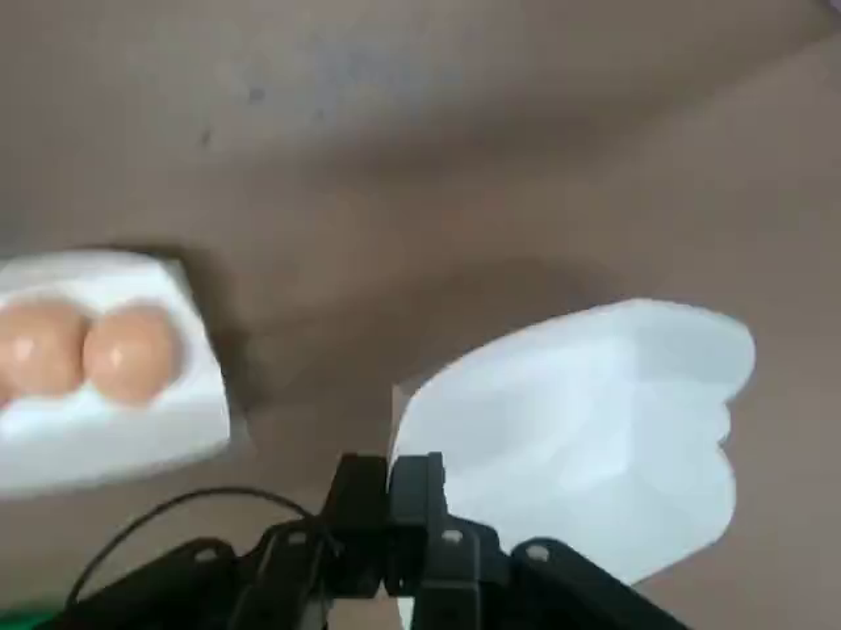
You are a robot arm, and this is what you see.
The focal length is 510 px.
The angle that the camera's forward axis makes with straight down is 23°.
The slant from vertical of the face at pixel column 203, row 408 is 67°.
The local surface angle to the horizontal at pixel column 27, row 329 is 32°.
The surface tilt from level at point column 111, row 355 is 20°.
